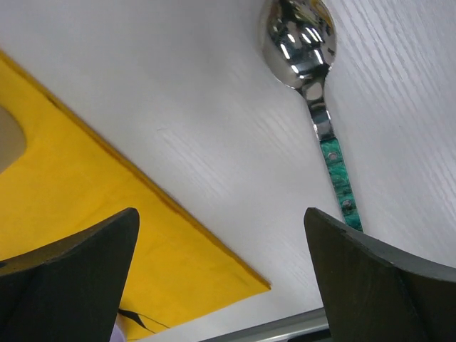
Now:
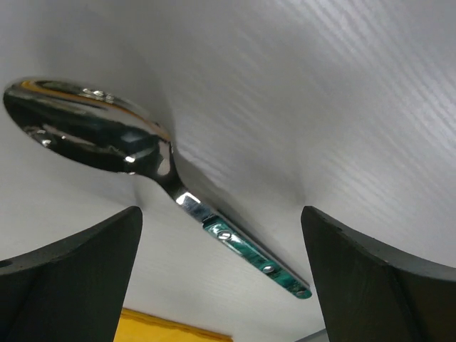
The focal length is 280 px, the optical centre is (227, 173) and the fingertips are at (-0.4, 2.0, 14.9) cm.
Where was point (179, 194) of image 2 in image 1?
[317, 114]
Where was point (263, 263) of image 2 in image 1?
[346, 196]
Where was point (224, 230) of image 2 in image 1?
[333, 152]
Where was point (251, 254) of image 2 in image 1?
[340, 183]
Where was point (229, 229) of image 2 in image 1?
[338, 152]
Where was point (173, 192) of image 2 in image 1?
[314, 110]
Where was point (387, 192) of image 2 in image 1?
out of view
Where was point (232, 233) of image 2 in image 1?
[338, 156]
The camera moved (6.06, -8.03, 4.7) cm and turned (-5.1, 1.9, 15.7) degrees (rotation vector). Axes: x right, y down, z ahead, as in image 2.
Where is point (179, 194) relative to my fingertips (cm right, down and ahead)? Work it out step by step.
Same point in image 1: (317, 114)
Lens distortion: small
Corrected for the turn = (317, 114) rotated by (5.1, -1.9, -15.7) degrees = (286, 67)
Parallax in y = 67 - 194 = -127 px
Pixels from centre = 67 - 173 = -106 px
Depth = (focal length × move down - pixels from centre × move ahead) / parallax = (280 × (-8.03) - (-106) × 4.7) / (-127) = (-2248.4 - (-498.2)) / (-127) = -1750.2 / (-127) = 13.8 cm
Right of the camera = (x - centre x) × depth / focal length = (179 - 227) × 13.8 / 280 = -2.4 cm
Down from the camera = (y - centre y) × depth / focal length = (194 - 173) × 13.8 / 280 = 1.0 cm
Offset = (right, down, depth) - fingertips = (-2.4, 1.0, 13.8) - (-0.4, 2.0, 14.9) = (-2.0, -1.0, -1.1) cm
Would the fingertips close on that exact spot? maybe
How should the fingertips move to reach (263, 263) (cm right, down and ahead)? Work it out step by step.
Same point in image 1: (346, 196)
Lens distortion: small
Corrected for the turn = (346, 196) rotated by (5.1, -1.9, -15.7) degrees = (334, 140)
Parallax in y = 140 - 263 = -123 px
Pixels from centre = 140 - 173 = -33 px
Depth = (focal length × move down - pixels from centre × move ahead) / parallax = (280 × (-8.03) - (-33) × 4.7) / (-123) = (-2248.4 - (-155.1)) / (-123) = -2093.3 / (-123) = 17.0 cm
Right of the camera = (x - centre x) × depth / focal length = (263 - 227) × 17.0 / 280 = 2.2 cm
Down from the camera = (y - centre y) × depth / focal length = (263 - 173) × 17.0 / 280 = 5.5 cm
Offset = (right, down, depth) - fingertips = (2.2, 5.5, 17.0) - (-0.4, 2.0, 14.9) = (2.6, 3.5, 2.1) cm
Would the fingertips close on that exact spot? no
